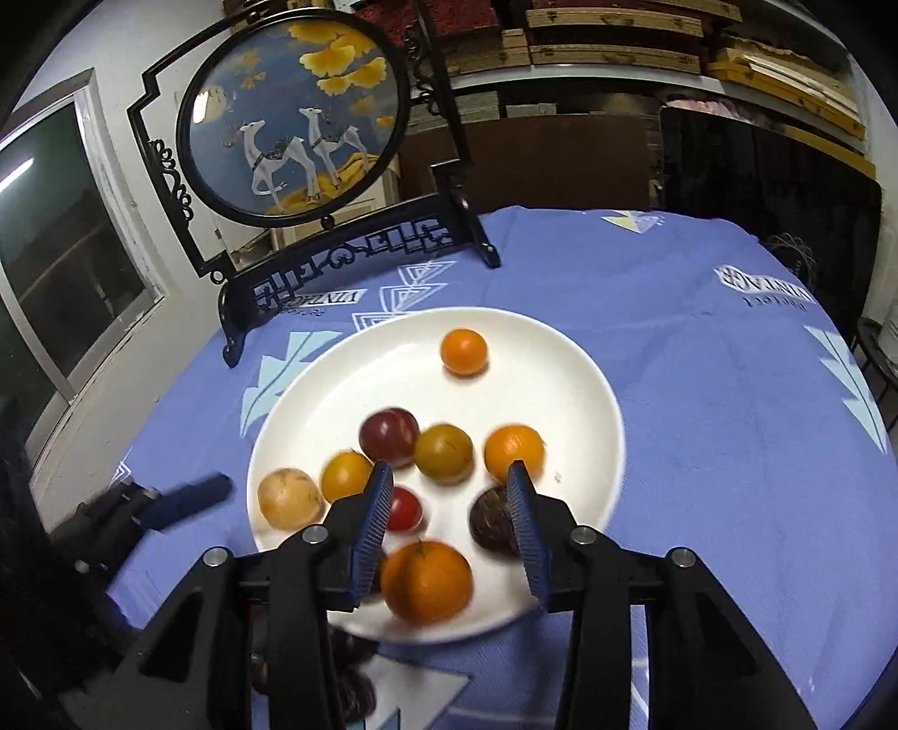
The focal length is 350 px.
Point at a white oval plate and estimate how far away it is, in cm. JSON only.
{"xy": [540, 381], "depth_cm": 24.9}
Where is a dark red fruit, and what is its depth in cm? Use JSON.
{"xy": [388, 434], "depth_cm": 20.8}
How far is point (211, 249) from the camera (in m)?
1.077
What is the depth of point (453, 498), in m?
0.206
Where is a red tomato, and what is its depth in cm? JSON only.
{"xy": [407, 513], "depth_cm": 17.6}
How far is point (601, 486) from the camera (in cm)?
16.7
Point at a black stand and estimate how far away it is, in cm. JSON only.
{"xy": [438, 221], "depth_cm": 43.7}
